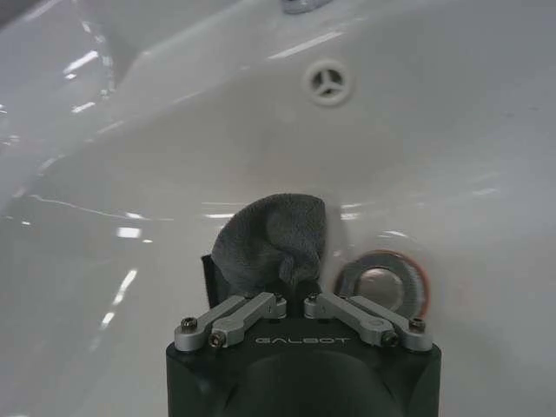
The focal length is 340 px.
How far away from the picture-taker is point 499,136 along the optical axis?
0.643 ft

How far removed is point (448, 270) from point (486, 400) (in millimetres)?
72

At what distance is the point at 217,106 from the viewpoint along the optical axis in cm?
23.5

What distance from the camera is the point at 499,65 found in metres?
0.177

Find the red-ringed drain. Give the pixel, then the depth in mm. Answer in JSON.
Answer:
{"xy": [382, 287], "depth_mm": 215}

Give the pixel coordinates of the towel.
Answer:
[271,239]

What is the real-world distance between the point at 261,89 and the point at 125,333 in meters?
0.231

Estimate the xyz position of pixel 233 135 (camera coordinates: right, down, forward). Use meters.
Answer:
(-0.029, -0.055, 0.245)

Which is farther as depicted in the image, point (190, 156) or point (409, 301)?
point (190, 156)

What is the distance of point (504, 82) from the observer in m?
0.181

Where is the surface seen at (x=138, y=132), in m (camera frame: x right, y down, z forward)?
(-0.105, -0.062, 0.263)

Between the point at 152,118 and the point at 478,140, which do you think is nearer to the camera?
the point at 478,140

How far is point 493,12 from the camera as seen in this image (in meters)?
0.166

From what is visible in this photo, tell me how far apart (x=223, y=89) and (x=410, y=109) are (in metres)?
0.121

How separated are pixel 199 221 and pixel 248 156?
0.077 meters

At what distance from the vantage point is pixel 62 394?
0.281 metres

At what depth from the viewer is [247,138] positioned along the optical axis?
0.800ft

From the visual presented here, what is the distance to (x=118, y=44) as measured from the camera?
31.0 centimetres
